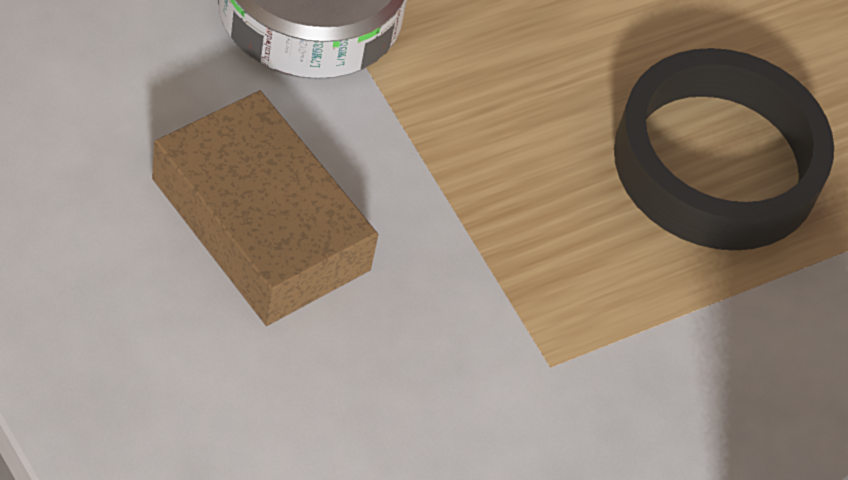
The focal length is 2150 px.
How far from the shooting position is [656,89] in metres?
0.961

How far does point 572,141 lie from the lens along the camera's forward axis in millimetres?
969

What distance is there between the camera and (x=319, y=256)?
0.880 m

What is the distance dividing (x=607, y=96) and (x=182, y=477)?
277 millimetres

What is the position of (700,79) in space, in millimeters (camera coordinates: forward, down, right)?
(982, -73, 126)

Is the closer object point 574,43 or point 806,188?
point 806,188

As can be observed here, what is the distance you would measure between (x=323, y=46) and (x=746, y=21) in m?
0.214

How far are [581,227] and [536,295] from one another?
0.141 feet

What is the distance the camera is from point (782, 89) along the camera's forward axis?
97.2 cm

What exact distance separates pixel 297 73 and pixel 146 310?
13.9 cm

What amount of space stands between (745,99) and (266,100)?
226 mm

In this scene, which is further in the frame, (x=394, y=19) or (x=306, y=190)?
(x=394, y=19)

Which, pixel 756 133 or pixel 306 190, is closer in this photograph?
pixel 306 190

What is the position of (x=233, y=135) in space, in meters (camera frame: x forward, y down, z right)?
(0.909, -0.044, -0.080)

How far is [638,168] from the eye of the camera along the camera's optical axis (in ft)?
3.081

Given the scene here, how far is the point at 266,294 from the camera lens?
2.870 ft

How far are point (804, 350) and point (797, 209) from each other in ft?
0.203

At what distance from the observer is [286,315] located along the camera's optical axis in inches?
35.23

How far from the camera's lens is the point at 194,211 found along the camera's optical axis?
2.953 feet

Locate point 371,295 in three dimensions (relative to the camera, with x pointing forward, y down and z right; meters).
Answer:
(0.908, 0.023, -0.022)

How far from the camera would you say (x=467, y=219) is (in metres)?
0.936
